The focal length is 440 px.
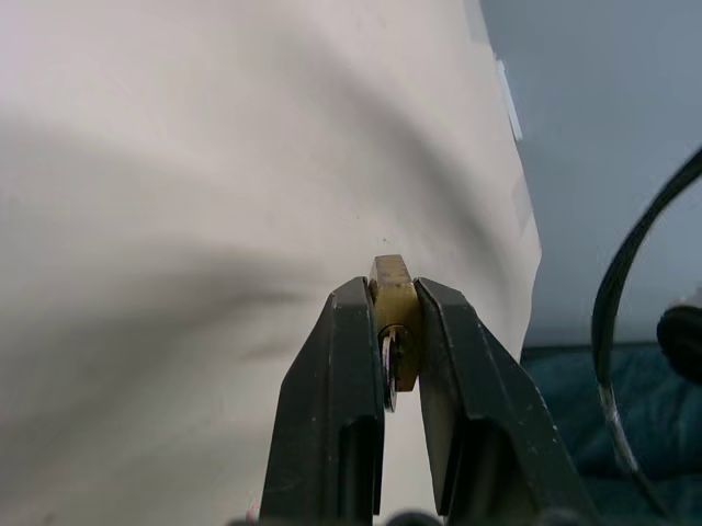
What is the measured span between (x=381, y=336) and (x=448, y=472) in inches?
1.23

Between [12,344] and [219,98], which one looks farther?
[219,98]

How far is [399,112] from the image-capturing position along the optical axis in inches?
10.19

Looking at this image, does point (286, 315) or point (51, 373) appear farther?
point (286, 315)

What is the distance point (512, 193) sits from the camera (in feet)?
1.683

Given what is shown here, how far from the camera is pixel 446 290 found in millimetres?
91

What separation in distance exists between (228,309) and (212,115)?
5.9 cm

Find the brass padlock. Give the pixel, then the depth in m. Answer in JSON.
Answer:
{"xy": [394, 330], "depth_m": 0.090}

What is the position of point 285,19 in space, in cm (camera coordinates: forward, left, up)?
(17.3, 2.6, 10.0)

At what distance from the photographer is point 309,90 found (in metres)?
0.180

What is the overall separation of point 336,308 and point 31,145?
2.84 inches

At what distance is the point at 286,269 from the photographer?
0.148 m

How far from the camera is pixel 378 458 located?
0.064 meters

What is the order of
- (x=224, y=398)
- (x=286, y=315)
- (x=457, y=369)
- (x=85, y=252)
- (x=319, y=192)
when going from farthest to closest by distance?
(x=319, y=192), (x=286, y=315), (x=224, y=398), (x=85, y=252), (x=457, y=369)

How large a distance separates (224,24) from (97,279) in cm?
9.7

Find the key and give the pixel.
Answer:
[389,367]

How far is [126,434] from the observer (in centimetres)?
9.4

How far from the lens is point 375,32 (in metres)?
0.248

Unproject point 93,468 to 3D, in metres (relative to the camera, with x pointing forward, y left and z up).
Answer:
(0.088, 0.053, -0.042)
